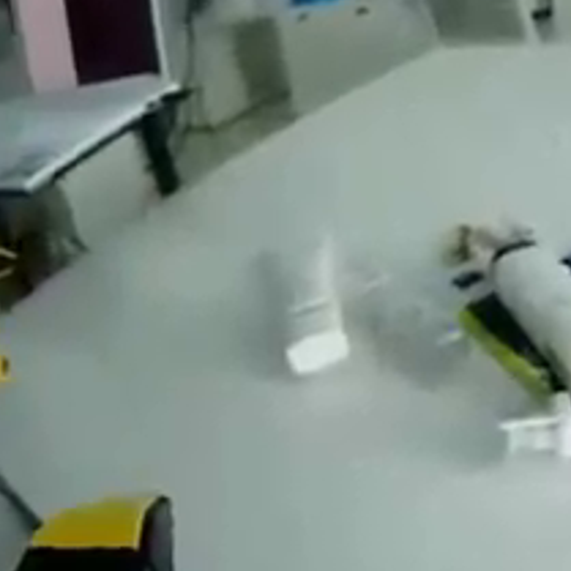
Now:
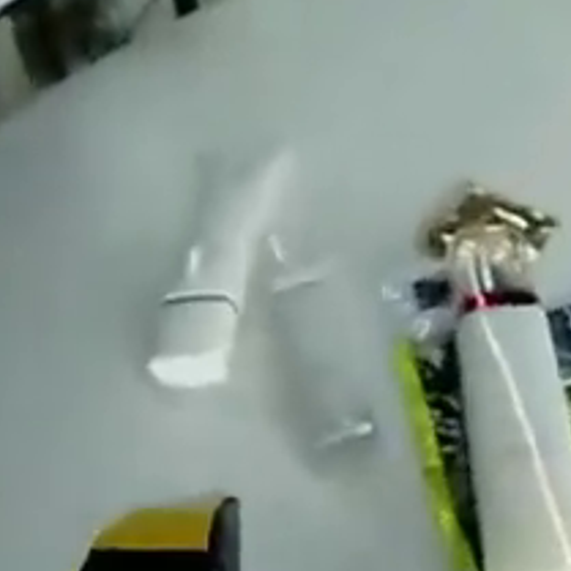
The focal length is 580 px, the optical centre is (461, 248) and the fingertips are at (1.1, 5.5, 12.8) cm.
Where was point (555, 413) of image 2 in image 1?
out of view
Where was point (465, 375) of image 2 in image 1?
[506, 289]
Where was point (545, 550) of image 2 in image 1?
out of view
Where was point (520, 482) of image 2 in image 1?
[569, 313]
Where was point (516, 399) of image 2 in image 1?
[547, 279]
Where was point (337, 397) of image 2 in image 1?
[432, 326]
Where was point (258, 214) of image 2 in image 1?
[325, 264]
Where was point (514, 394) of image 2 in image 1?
[544, 277]
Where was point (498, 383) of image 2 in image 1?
[530, 274]
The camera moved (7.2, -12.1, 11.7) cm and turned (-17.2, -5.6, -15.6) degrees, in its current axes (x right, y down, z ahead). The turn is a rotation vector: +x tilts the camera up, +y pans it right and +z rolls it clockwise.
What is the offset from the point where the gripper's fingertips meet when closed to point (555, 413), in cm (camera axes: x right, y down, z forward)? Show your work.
In image 1: out of view, so can't triangulate
Depth by eye: about 21.4 cm
Right of the camera: about 3.6 cm
Down from the camera: about 6.4 cm
From the fingertips = (right, down, depth) - fingertips = (3.6, 6.4, 21.4) - (1.1, 5.5, 12.8) = (2.5, 0.9, 8.6) cm
Would closing now pinch that exact spot? no
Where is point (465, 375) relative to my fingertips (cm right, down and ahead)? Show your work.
In image 1: (506, 289)
Lens distortion: small
With the camera's turn undone = (506, 289) rotated by (17.2, 5.6, 15.6) degrees = (576, 133)
Disparity in y = 133 - 375 = -242 px
Pixels from centre = 133 - 248 = -115 px
Depth = (focal length * move down - pixels from centre * move ahead) / disparity = (580 * (-12.1) - (-115) * 11.7) / (-242) = (-7018 - (-1345.5)) / (-242) = -5672.5 / (-242) = 23.4 cm
Right of the camera = (x - centre x) * depth / focal length = (465 - 461) * 23.4 / 580 = 0.2 cm
Down from the camera = (y - centre y) * depth / focal length = (375 - 248) * 23.4 / 580 = 5.1 cm
From the fingertips = (right, down, depth) - fingertips = (0.2, 5.1, 23.4) - (1.1, 5.5, 12.8) = (-0.9, -0.4, 10.6) cm
Would closing now pinch that exact spot? no
